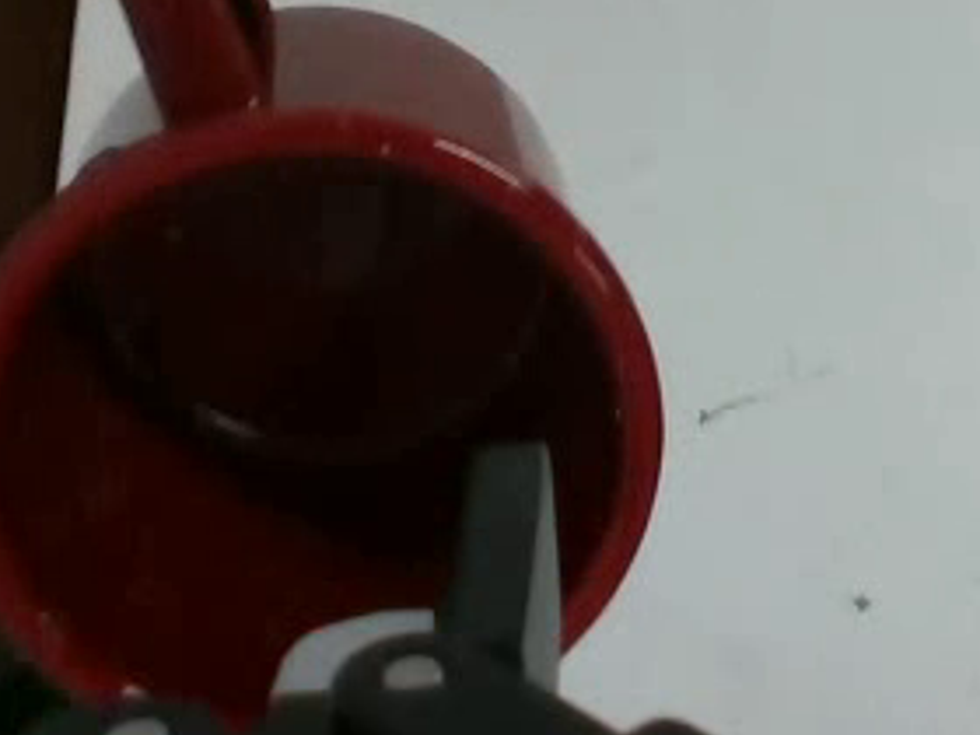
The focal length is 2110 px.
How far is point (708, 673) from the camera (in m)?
0.549
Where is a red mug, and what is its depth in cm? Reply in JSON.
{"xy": [232, 372], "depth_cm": 35.6}
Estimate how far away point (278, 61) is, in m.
0.308
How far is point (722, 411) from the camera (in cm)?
60.7
